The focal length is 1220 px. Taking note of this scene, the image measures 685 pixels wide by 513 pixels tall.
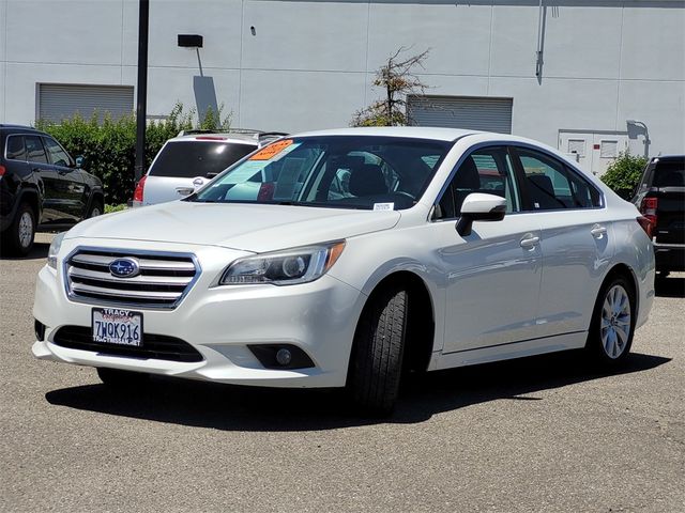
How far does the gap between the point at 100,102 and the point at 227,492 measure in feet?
85.5

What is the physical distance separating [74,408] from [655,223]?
922 cm

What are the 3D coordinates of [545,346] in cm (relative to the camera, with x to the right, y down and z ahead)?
(131, 58, 787)

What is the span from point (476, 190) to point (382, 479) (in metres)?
2.60

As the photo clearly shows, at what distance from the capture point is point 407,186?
7.19 m

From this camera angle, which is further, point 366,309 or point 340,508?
point 366,309

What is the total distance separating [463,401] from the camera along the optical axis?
7320 millimetres

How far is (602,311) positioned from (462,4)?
20614 mm

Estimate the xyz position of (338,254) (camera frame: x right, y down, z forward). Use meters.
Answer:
(-0.02, -0.01, 6.25)

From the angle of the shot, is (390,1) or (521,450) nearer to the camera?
(521,450)

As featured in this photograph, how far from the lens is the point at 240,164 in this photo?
796 centimetres

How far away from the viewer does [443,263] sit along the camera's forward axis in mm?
6852

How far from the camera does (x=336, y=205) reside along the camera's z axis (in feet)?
23.3

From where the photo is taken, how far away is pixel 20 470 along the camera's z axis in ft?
17.5

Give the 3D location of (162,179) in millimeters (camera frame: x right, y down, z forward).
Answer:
(-2063, -888, 13984)

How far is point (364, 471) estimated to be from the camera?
5500 millimetres

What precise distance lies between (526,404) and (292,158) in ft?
7.01

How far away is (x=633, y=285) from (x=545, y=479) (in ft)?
11.5

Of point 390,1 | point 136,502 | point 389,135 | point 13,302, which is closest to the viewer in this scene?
point 136,502

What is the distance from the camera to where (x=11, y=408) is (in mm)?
6574

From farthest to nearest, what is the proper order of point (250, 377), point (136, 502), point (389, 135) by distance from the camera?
point (389, 135), point (250, 377), point (136, 502)

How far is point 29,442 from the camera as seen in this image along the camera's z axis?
229 inches
